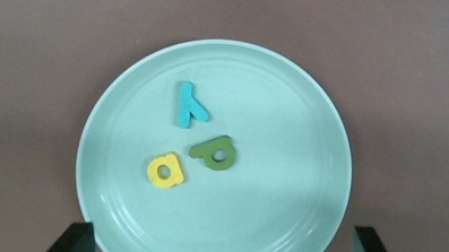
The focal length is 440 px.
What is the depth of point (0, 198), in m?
0.34
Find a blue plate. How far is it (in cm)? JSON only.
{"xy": [222, 237], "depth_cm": 34.2}
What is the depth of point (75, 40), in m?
0.33
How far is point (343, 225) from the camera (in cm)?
35.1
